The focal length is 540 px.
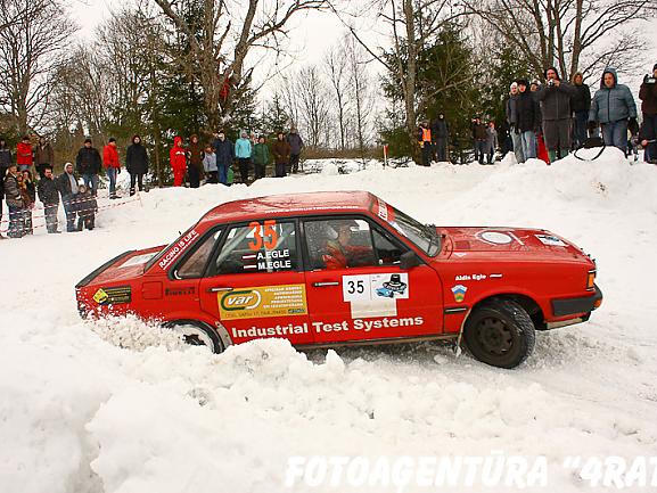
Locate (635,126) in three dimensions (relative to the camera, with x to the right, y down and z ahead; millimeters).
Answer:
(6669, -2593, 11708)

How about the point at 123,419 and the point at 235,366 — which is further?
the point at 235,366

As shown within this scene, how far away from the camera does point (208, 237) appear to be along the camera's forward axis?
5032mm

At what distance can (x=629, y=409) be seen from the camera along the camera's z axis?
161 inches

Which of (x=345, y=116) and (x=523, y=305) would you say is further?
(x=345, y=116)

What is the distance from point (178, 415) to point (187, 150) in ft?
56.6

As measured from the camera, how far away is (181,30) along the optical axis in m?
19.9

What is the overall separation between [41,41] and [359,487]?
1380 inches

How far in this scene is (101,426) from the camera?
2.64m

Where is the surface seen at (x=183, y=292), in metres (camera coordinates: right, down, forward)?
(-1.31, 0.41, 4.92)

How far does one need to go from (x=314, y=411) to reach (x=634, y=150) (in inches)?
577

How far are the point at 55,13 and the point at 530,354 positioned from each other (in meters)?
33.0

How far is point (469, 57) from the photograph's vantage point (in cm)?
2400

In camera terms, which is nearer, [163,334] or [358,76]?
[163,334]

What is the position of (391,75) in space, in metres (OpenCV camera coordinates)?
(2.78, -7.58, 24.04)

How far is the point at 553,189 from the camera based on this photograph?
1009 centimetres

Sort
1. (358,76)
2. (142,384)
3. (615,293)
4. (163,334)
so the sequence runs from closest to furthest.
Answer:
1. (142,384)
2. (163,334)
3. (615,293)
4. (358,76)

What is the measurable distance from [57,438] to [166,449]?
495 mm

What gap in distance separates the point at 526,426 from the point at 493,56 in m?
28.4

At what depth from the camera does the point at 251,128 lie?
71.4ft

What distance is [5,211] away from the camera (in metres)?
16.2

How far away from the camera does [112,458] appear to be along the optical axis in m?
2.53

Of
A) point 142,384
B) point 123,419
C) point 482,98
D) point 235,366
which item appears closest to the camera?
point 123,419
